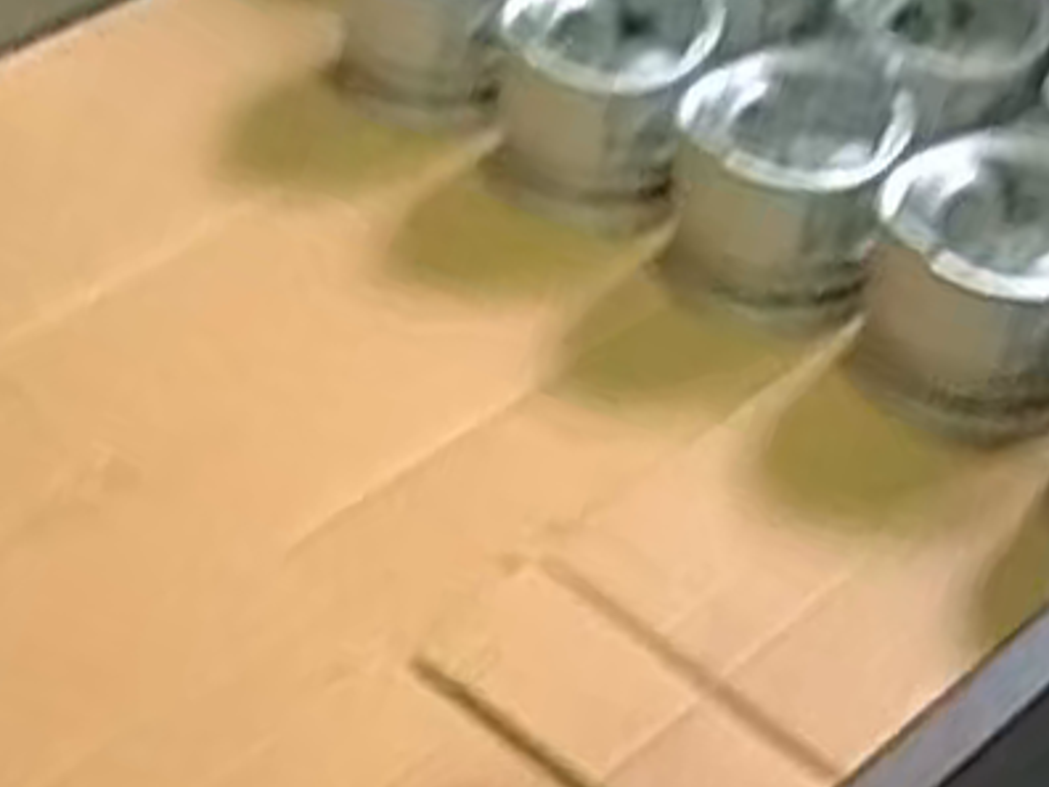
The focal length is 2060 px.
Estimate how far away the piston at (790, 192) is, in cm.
94.5
